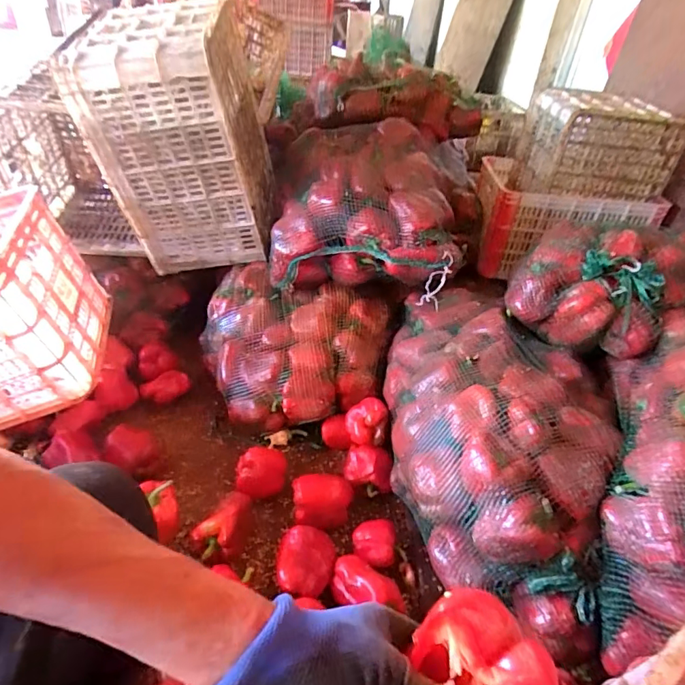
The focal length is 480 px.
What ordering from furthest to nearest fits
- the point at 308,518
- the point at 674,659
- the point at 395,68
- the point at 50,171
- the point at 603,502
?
the point at 395,68 → the point at 50,171 → the point at 308,518 → the point at 603,502 → the point at 674,659

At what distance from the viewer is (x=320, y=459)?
3.301ft

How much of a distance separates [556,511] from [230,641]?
549mm

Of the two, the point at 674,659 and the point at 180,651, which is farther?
the point at 674,659

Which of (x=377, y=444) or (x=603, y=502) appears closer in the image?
(x=603, y=502)

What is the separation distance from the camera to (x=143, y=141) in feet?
3.232

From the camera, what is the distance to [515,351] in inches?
35.45

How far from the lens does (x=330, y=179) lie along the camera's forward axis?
1.060 m

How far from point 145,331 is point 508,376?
921mm

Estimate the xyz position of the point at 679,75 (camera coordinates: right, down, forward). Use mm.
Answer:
(1094, -866, 1544)

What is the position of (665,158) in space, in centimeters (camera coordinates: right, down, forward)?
(92.3, -52.4, 135.7)

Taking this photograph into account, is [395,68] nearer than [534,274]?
No

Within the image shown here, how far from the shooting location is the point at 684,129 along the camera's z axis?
1322mm

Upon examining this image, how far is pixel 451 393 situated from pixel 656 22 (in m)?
1.537

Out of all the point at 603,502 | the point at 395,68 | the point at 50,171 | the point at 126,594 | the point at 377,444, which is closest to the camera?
the point at 126,594

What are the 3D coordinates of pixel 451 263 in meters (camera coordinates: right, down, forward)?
(0.232, -0.169, 1.015)

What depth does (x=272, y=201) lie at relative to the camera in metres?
1.317

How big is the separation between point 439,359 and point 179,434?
1.861ft

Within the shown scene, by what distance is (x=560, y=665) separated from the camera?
669 mm

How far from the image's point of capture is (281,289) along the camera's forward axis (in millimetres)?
1118

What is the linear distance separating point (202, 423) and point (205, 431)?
1.50 inches

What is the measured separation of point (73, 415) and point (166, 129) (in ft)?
2.059

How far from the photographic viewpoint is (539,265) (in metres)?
0.934
